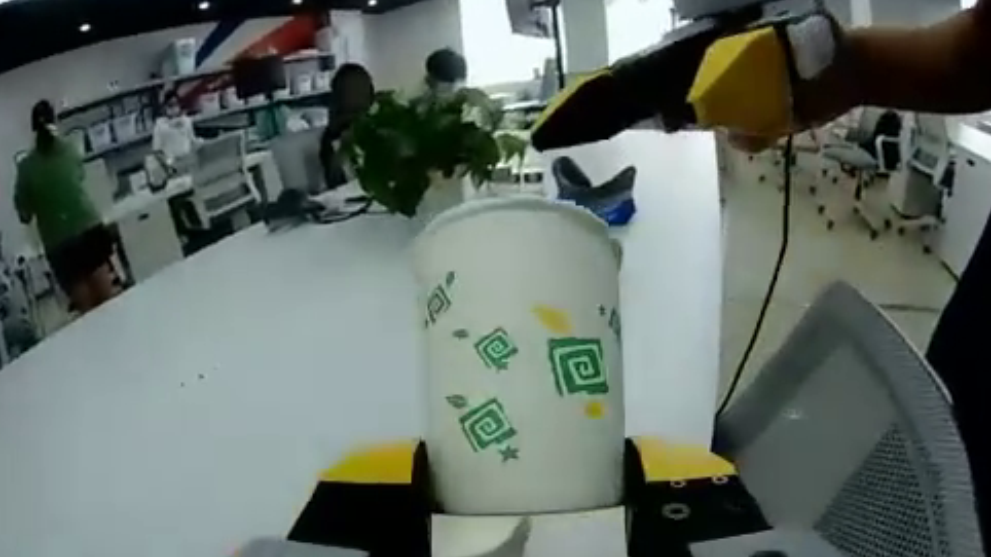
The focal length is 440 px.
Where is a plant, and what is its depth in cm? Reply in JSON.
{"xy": [412, 140], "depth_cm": 76.5}
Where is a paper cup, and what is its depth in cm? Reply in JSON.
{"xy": [517, 274], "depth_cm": 10.4}
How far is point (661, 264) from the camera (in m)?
0.660
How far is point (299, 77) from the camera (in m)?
5.224
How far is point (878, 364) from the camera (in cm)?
19.5
